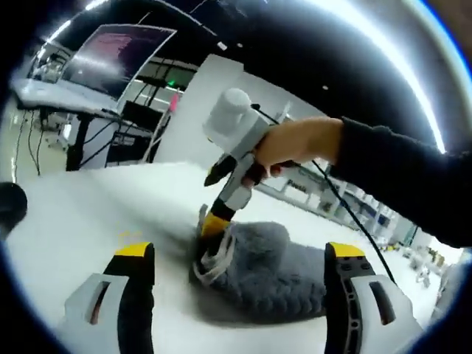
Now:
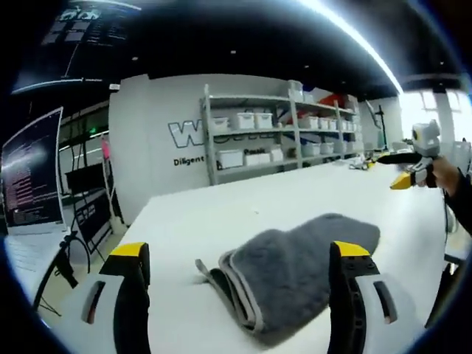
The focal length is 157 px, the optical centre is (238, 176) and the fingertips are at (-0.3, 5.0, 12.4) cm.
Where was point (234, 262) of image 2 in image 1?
[232, 230]
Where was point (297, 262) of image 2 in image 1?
[290, 263]
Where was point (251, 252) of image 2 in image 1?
[253, 231]
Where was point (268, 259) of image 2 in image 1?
[264, 243]
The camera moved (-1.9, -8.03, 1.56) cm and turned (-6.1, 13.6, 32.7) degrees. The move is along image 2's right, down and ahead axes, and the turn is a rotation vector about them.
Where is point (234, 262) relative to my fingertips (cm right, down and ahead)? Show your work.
Same point in image 1: (232, 230)
Lens distortion: too large to triangulate
Depth ≈ 24.5 cm
Right of the camera ≈ -0.7 cm
Down from the camera ≈ 15.1 cm
Offset = (right, down, depth) - fingertips = (-0.7, 15.1, 24.5) - (-0.3, 5.0, 12.4) = (-0.4, 10.1, 12.1) cm
Would closing now pinch that exact spot? no
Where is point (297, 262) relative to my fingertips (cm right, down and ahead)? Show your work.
Same point in image 1: (290, 263)
Lens distortion: too large to triangulate
Depth ≈ 21.6 cm
Right of the camera ≈ 9.6 cm
Down from the camera ≈ 14.0 cm
Offset = (right, down, depth) - fingertips = (9.6, 14.0, 21.6) - (-0.3, 5.0, 12.4) = (9.9, 9.0, 9.2) cm
Would closing now pinch that exact spot? no
